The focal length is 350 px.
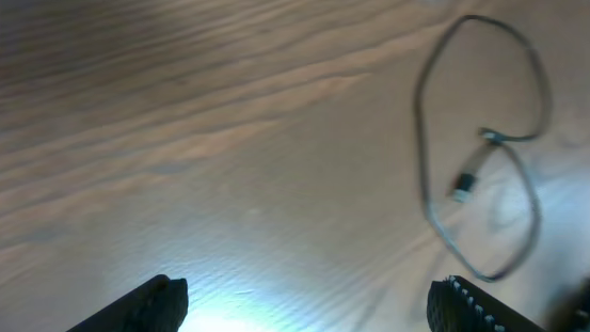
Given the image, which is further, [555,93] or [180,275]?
[555,93]

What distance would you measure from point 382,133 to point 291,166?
0.098 m

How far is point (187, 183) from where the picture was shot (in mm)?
255

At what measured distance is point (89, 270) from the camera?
8.97 inches

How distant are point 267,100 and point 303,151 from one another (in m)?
0.051

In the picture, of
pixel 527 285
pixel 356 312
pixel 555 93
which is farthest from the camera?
pixel 555 93

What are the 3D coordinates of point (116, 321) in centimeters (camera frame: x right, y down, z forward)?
(-3.6, 3.1, 7.0)

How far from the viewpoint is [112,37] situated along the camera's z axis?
0.242 meters

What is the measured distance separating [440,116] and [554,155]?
20.1 centimetres

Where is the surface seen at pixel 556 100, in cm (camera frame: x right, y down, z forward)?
(34.3, -8.6, 43.9)

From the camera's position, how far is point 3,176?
214 mm

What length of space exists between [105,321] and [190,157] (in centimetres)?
19.6

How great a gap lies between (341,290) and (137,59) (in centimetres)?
24.3

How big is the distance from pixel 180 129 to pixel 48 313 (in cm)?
14.2

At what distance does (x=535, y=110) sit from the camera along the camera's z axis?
16.52 inches

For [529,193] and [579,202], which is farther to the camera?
[579,202]

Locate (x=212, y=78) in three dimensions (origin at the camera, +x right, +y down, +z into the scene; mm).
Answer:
(-62, -66, 267)

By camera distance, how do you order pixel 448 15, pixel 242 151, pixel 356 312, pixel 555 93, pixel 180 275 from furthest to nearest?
pixel 555 93 > pixel 448 15 > pixel 356 312 > pixel 242 151 > pixel 180 275

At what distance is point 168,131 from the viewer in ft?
0.827

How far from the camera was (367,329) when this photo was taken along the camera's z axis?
1.004 feet

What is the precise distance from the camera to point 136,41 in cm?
24.8

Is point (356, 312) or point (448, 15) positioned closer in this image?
point (356, 312)

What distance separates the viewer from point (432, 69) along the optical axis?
0.356 m
